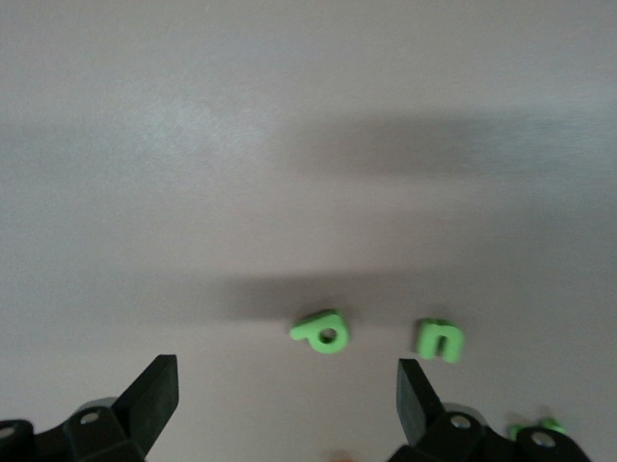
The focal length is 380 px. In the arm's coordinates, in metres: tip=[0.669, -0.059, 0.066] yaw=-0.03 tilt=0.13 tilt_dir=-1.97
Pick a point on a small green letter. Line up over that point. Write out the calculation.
Small green letter: pixel (324, 329)
Going straight down, the gripper lands at: (300, 311)
Offset right in the picture ≈ 0.014 m
Offset up in the picture ≈ -0.012 m
Picture right, in the arm's axes = (cos(yaw), sin(yaw)) = (cos(-0.03), sin(-0.03)) = (1.000, -0.030)
Picture up, in the arm's axes = (-sin(yaw), cos(yaw)) = (0.030, 1.000)
Move = offset right · picture right + offset up · picture up = 0.014 · (1.000, -0.030) + (-0.012) · (0.030, 1.000) = (0.014, -0.012) m
Goal = tip + move = (0.669, -0.059) + (0.014, -0.012) = (0.683, -0.071) m
Distance to move = √(0.014² + (-0.012)²) = 0.018 m
Lined up already (within 0.02 m)? 0.018 < 0.02, so yes
